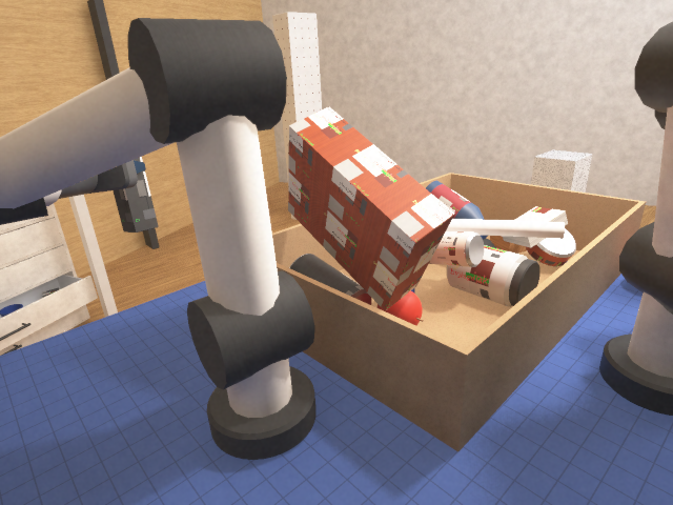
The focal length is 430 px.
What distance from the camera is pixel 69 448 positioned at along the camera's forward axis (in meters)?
0.464

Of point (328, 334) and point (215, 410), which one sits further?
point (328, 334)

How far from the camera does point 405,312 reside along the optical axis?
23.25 inches

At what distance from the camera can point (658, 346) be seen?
46.6 cm

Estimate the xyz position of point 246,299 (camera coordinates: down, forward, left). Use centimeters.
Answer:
(4.3, 39.3, 8.3)

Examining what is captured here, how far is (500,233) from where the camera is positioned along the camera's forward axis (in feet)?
2.223

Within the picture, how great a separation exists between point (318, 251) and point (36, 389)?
0.456m

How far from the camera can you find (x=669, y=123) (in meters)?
0.401

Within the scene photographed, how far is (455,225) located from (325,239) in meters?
0.232

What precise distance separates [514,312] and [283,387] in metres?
0.255

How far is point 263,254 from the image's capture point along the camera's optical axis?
0.392 m

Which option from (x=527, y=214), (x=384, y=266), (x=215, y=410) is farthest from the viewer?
(x=527, y=214)

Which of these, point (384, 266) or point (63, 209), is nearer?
point (384, 266)

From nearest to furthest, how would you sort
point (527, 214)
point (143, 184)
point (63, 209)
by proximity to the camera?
1. point (143, 184)
2. point (527, 214)
3. point (63, 209)

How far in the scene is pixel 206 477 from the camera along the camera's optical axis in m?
0.423

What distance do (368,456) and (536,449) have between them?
0.170 m

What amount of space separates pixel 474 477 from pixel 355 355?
17.6 centimetres

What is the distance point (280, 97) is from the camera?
1.170 feet

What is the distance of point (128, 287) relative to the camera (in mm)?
2384

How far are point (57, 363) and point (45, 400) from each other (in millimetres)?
81

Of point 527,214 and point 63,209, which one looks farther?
point 63,209

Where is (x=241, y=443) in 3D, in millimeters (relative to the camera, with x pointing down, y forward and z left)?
(190, 427, 95)

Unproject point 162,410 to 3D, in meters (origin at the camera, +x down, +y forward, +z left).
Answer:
(0.188, 0.510, 0.207)
